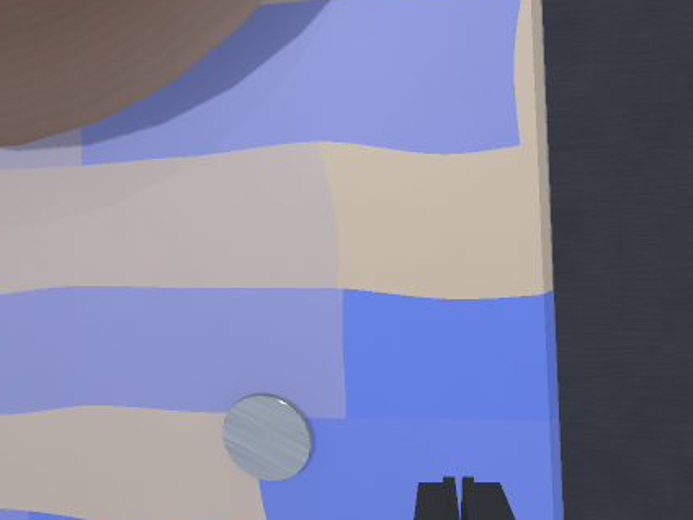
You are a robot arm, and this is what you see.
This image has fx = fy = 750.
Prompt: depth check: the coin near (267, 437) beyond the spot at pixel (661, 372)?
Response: No.

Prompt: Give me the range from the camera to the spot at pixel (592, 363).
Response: 84.7cm.

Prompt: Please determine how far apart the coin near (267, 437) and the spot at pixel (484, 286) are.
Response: 7.0cm.

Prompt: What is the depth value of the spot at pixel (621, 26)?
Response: 73.5cm.

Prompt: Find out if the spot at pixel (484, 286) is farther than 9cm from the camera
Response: Yes.

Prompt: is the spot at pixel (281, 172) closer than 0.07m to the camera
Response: No.

